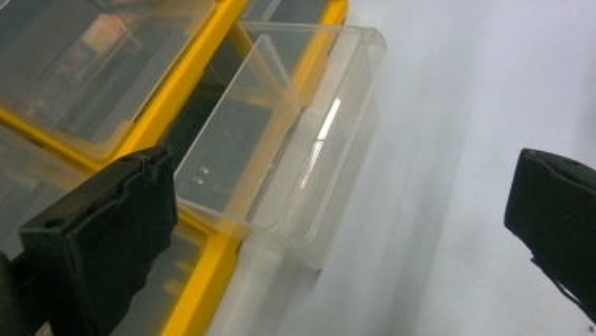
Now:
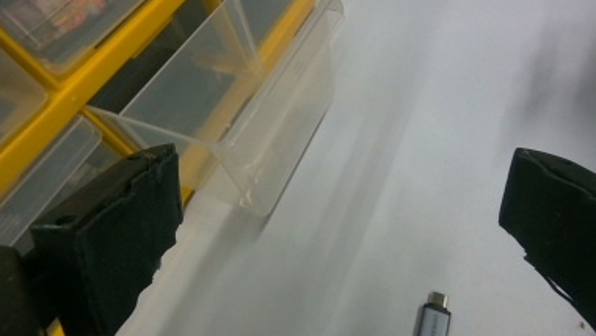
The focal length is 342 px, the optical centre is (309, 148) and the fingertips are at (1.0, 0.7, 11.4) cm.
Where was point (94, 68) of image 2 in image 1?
[136, 142]
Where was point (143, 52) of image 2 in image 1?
[182, 108]
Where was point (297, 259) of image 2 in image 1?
[358, 309]
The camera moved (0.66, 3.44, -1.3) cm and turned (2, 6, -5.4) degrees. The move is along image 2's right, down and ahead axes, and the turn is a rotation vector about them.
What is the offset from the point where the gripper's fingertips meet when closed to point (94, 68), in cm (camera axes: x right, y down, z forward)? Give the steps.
Match in image 1: (136, 142)
Lens distortion: small
With the camera's turn undone = (136, 142) rotated by (-2, -6, 5.4) degrees = (89, 135)
Shift in y = 135 - 68 = 67 px
Pixels from centre = 135 - 148 = -13 px
Depth = (focal length × move down - pixels from centre × move ahead) / shift = (342 × 3.44 - (-13) × (-1.3)) / 67 = (1176.48 - 16.9) / 67 = 1159.58 / 67 = 17.3 cm
Right of the camera = (x - centre x) × depth / focal length = (94 - 309) × 17.3 / 342 = -10.9 cm
Down from the camera = (y - centre y) × depth / focal length = (68 - 148) × 17.3 / 342 = -4.0 cm
From the fingertips = (right, down, depth) - fingertips = (-10.9, -4.0, 17.3) - (1.0, 0.7, 11.4) = (-11.9, -4.7, 5.9) cm
Would closing now pinch that exact spot? no
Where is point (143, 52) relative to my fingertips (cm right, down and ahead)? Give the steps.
Match in image 1: (182, 108)
Lens distortion: small
With the camera's turn undone = (182, 108) rotated by (-2, -6, 5.4) degrees = (144, 105)
Shift in y = 105 - 52 = 53 px
Pixels from centre = 105 - 148 = -43 px
Depth = (focal length × move down - pixels from centre × move ahead) / shift = (342 × 3.44 - (-43) × (-1.3)) / 53 = (1176.48 - 55.9) / 53 = 1120.58 / 53 = 21.1 cm
Right of the camera = (x - centre x) × depth / focal length = (143 - 309) × 21.1 / 342 = -10.2 cm
Down from the camera = (y - centre y) × depth / focal length = (52 - 148) × 21.1 / 342 = -5.9 cm
From the fingertips = (right, down, depth) - fingertips = (-10.2, -5.9, 21.1) - (1.0, 0.7, 11.4) = (-11.2, -6.6, 9.7) cm
Would closing now pinch that exact spot? no
